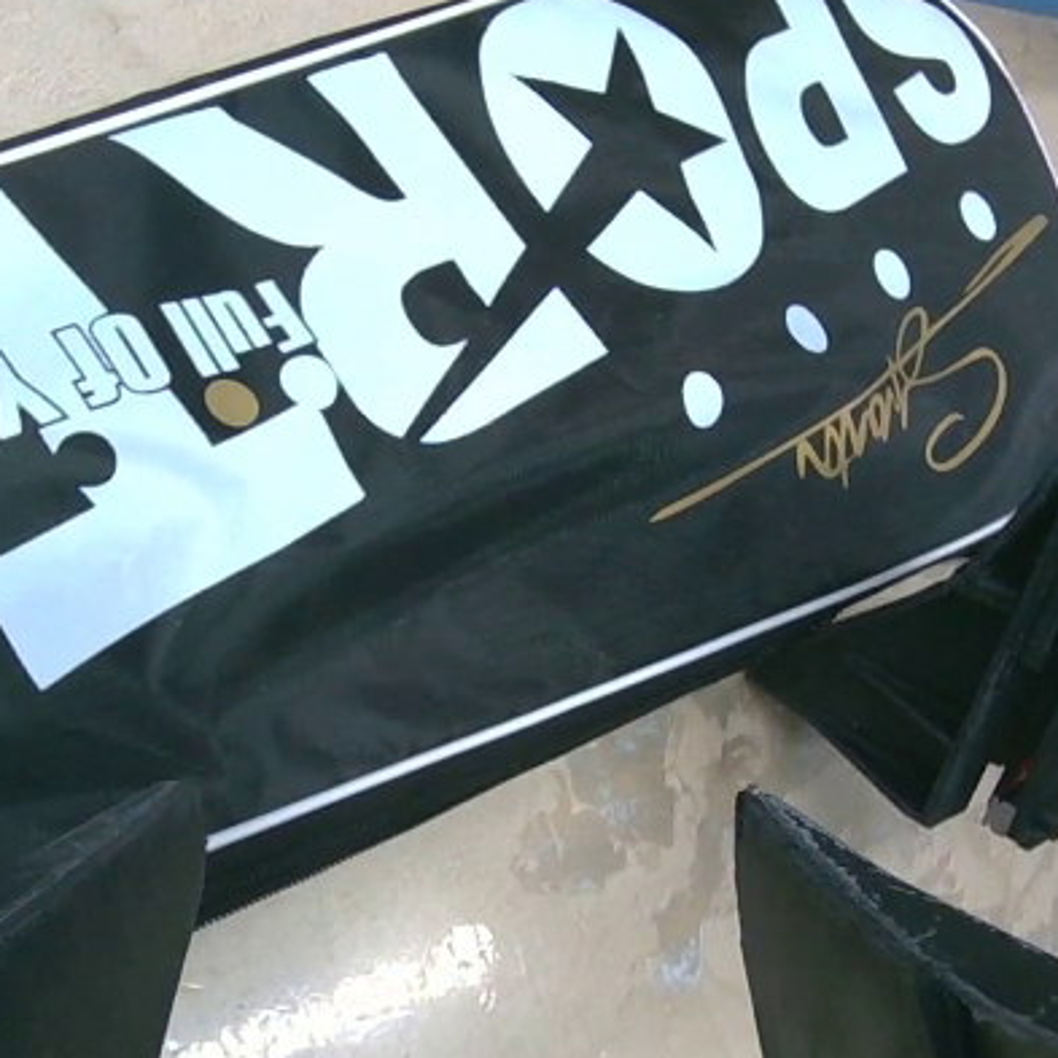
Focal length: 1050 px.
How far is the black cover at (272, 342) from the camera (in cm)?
24.6
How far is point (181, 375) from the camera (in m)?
0.21
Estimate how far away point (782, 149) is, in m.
0.34
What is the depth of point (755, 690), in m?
0.34
